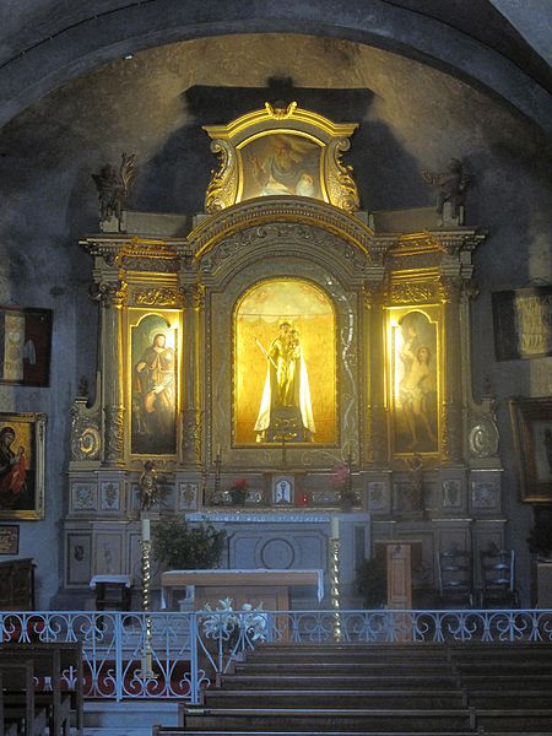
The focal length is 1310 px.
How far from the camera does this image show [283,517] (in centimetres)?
1731

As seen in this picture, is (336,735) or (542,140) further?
(542,140)

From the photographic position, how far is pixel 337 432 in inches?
725

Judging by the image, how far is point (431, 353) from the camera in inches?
722

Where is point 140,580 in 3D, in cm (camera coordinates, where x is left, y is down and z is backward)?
(179, 282, -1741)

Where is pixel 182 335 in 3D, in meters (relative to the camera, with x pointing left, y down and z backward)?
(1.33, -0.46, -18.64)

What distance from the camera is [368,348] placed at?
60.5 ft

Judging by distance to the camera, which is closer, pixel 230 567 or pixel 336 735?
pixel 336 735

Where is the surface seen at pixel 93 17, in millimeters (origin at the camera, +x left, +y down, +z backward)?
(2155, -4144, -15555)

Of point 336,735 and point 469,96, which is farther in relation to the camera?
point 469,96

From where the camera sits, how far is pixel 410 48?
15.5 metres

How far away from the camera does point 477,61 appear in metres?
15.4

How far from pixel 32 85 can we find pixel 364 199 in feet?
18.4

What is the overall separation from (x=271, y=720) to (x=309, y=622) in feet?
32.2

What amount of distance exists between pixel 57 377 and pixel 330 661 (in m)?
10.4

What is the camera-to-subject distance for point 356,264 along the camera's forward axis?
60.6ft

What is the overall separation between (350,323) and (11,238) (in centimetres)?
488

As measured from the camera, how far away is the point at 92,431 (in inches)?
718

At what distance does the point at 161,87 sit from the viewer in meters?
18.5

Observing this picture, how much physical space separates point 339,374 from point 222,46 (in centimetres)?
486

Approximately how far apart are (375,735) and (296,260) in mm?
12596
